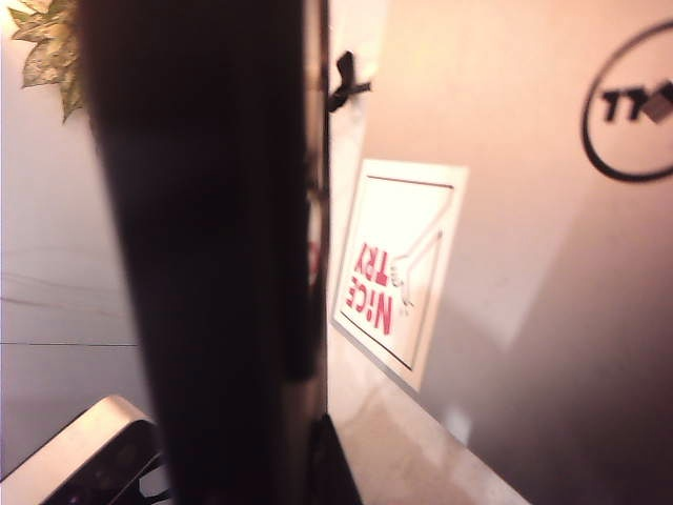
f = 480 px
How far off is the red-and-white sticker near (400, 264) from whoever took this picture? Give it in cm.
Roughly 21.3 cm from the viewpoint.
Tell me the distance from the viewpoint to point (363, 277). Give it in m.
Approximately 0.244 m.
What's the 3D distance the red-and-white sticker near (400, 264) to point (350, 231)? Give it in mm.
About 58 mm apart.
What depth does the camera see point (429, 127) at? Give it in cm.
About 20.4 cm from the camera.
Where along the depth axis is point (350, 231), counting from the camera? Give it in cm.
Depth: 26.4 cm.
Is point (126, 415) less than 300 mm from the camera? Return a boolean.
true
